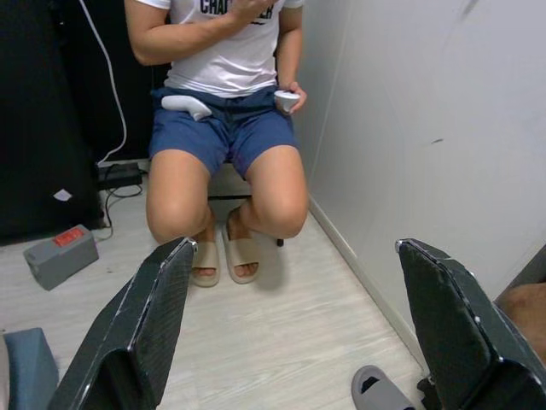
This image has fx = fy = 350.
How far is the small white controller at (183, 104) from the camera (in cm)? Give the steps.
True size ≈ 12.2 cm
Edges: (164, 97), (209, 115)
Apparent size = √((209 − 164)² + (115 − 97)²) = 48 px
Distance = focal length × true size ÷ apparent size = 350 × 12.2 ÷ 48 = 89.0 cm
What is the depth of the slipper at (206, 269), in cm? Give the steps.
True size ≈ 14.1 cm
Edges: (206, 242), (206, 286)
Apparent size = 286 − 242 = 44 px
Distance = focal length × true size ÷ apparent size = 350 × 14.1 ÷ 44 = 112.2 cm
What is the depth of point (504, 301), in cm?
60.2
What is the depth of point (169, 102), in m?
0.877
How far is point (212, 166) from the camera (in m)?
0.883
